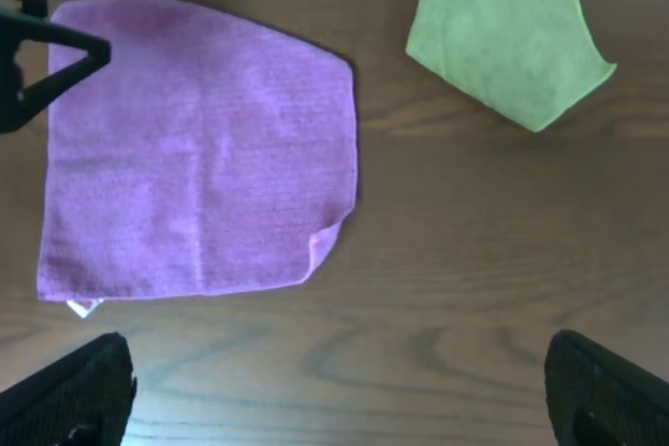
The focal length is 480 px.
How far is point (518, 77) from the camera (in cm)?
44.9
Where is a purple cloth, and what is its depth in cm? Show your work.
Pixel: (200, 178)
Endpoints: (49, 149), (355, 149)
Apparent span = 355 - 49 = 306 px
Real span ~ 29.0 cm
Depth = focal length * real span / apparent span = 480 * 29.0 / 306 = 45.5 cm
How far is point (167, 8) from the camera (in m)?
0.481
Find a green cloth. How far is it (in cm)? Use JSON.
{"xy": [501, 38], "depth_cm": 45.1}
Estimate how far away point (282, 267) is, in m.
0.429
